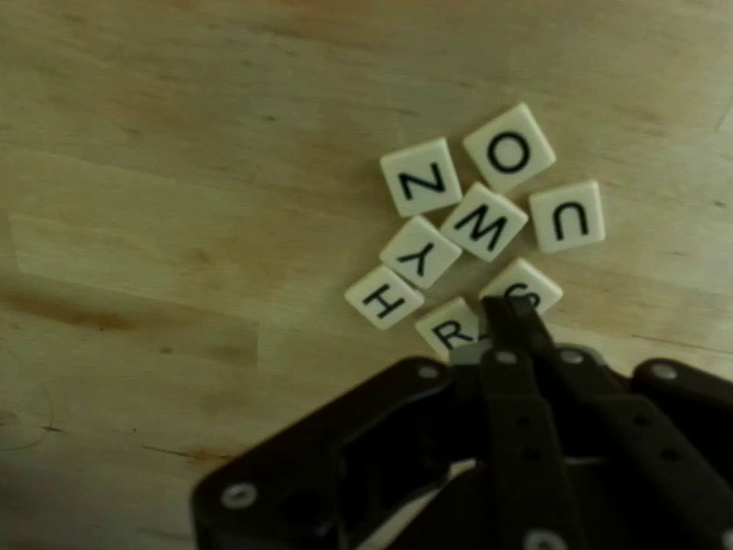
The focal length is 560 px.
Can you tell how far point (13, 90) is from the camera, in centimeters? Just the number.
16.1

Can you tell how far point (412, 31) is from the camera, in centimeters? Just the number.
13.8

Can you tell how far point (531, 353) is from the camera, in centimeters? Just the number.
13.3

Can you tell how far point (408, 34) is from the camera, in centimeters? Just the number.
13.9

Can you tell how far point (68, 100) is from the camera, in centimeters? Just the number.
16.0

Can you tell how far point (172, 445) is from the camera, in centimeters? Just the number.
23.5

